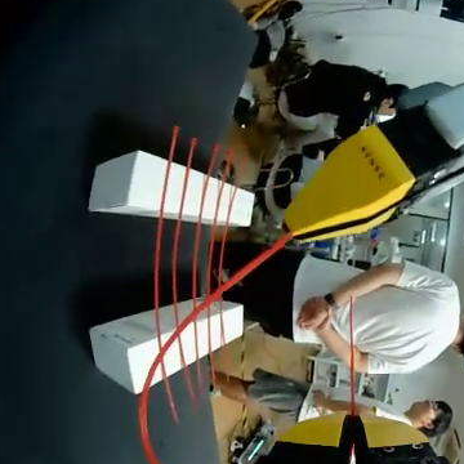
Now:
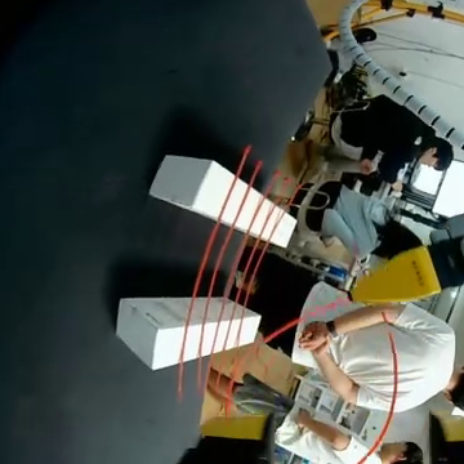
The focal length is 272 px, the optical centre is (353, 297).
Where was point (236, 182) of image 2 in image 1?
[171, 166]
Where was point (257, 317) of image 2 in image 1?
[238, 308]
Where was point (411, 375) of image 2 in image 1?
[420, 333]
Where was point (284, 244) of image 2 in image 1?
[246, 222]
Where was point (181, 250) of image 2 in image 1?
[140, 259]
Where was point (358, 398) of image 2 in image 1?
[369, 367]
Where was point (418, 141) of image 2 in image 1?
[367, 96]
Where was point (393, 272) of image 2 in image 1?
[337, 173]
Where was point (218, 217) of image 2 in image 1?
[161, 209]
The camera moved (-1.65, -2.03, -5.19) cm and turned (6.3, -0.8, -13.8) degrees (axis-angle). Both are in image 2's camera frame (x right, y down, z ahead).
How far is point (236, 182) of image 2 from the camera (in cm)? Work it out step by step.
In image 1: (171, 166)
Lens distortion: too large to triangulate
Depth by eye ≈ 31.4 cm
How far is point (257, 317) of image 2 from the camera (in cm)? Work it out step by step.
In image 1: (238, 308)
Lens distortion: too large to triangulate
Depth by eye ≈ 53.0 cm
